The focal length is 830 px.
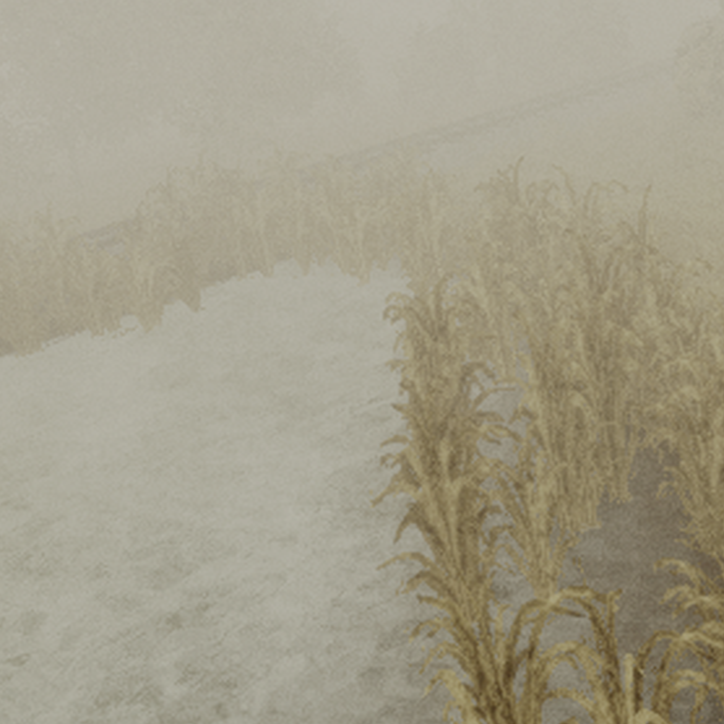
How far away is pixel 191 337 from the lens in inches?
552

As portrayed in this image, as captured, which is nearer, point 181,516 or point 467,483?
point 467,483

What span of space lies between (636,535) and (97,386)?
28.4 feet

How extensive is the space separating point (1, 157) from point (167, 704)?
25278 millimetres

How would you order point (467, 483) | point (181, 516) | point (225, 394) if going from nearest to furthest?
point (467, 483) → point (181, 516) → point (225, 394)

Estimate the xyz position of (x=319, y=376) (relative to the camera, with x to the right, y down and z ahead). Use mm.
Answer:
(-597, 154, 11427)

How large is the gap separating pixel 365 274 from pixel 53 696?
9.09 metres

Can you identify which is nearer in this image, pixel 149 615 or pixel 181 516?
pixel 149 615

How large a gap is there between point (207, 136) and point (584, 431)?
21791mm

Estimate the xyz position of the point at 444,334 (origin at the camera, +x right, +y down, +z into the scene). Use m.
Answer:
(0.77, -0.29, 7.91)

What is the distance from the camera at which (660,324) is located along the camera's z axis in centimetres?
780

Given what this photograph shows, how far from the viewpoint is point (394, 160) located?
16452mm

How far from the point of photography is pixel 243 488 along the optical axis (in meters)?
9.07

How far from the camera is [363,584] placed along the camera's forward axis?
282 inches

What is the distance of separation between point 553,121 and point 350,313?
37.2ft

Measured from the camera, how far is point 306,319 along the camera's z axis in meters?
13.7

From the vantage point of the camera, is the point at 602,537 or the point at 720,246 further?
the point at 720,246

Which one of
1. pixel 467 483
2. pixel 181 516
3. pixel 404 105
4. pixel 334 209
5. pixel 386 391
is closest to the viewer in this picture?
pixel 467 483

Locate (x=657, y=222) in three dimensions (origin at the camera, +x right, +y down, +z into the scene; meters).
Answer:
(4.50, -2.17, 12.69)

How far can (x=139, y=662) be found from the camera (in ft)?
22.5

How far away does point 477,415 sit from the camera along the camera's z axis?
8.15 meters

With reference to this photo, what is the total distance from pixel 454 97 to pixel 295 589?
2966cm

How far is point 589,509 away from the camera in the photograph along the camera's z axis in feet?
23.6
